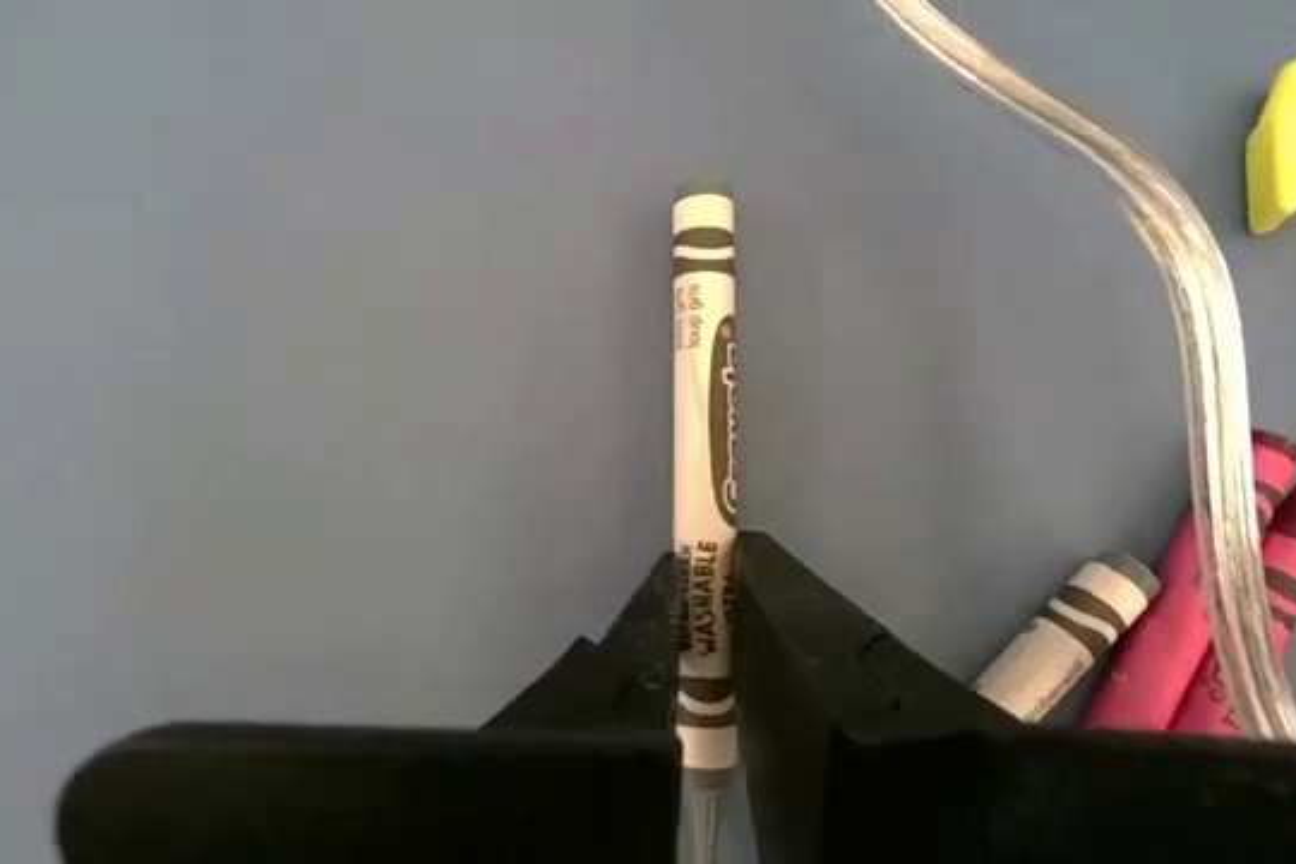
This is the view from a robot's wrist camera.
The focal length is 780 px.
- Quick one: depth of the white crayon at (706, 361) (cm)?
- It's about 10.1 centimeters away.
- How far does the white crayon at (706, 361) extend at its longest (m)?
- Probably 0.075 meters.
